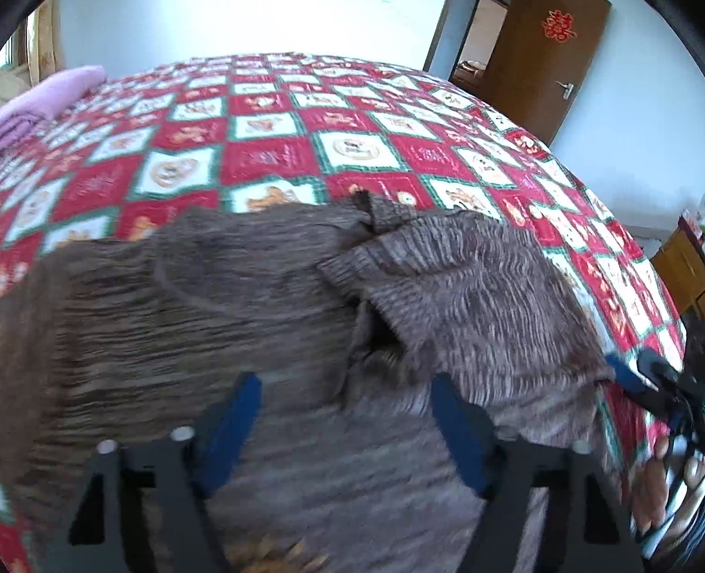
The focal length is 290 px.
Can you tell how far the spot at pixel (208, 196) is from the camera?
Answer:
21.6 centimeters
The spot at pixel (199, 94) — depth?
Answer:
37.1 centimeters
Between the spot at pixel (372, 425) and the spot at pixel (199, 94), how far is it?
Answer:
56.0 centimeters
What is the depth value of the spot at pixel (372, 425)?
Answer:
12.6 centimeters
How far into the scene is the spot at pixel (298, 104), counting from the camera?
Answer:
37.1 centimeters
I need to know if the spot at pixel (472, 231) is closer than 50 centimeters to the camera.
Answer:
yes
